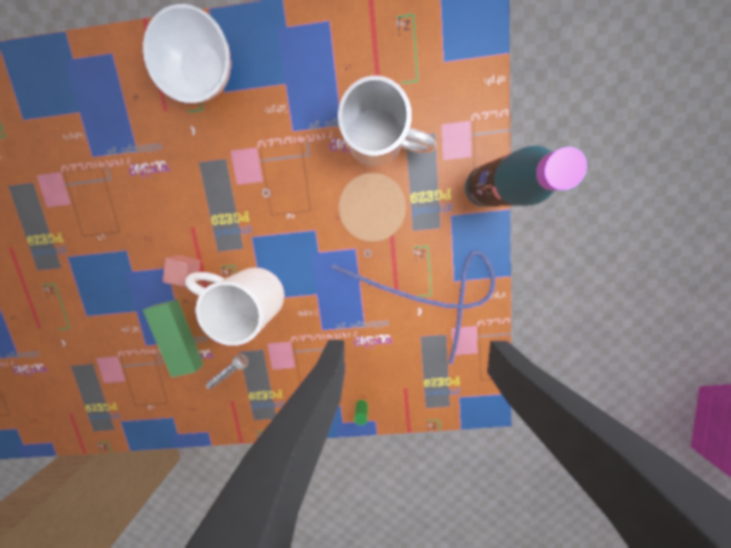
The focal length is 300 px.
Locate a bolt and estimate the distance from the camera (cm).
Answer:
[229, 370], 44.4 cm

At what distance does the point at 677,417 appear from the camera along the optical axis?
1.319 meters

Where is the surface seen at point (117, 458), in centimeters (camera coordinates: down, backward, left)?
(71.1, -113.9, 95.2)

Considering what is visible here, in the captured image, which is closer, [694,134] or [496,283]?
[496,283]

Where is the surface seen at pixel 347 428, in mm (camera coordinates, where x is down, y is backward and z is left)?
(250, -478, 29)

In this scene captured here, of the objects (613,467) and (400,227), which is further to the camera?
(400,227)

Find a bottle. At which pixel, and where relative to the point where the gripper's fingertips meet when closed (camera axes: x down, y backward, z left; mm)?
(524, 177), offset (-126, -98, -109)

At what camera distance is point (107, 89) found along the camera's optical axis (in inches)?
15.05

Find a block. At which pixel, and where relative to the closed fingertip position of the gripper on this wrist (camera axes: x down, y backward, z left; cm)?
(180, 269), offset (-5.0, -24.4, 27.5)

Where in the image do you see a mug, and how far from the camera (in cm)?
(379, 122), 37.5 cm

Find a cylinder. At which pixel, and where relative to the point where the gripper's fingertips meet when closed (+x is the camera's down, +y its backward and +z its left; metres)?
[361,413], offset (0.161, -0.280, 0.032)

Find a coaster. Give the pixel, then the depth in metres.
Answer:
[371,207], 0.398 metres

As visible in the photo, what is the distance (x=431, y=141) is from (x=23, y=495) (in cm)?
152.9

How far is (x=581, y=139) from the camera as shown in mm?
1093

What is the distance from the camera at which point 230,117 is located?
38.4 cm

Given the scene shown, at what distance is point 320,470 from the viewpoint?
1.452 metres

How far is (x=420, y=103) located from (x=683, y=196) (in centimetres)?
136.2

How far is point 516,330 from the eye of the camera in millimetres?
1260

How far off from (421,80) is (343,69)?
0.098 metres

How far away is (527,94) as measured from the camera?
3.505 ft

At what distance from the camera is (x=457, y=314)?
426mm

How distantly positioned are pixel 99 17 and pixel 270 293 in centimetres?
143.4

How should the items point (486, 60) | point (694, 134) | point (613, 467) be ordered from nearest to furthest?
1. point (613, 467)
2. point (486, 60)
3. point (694, 134)
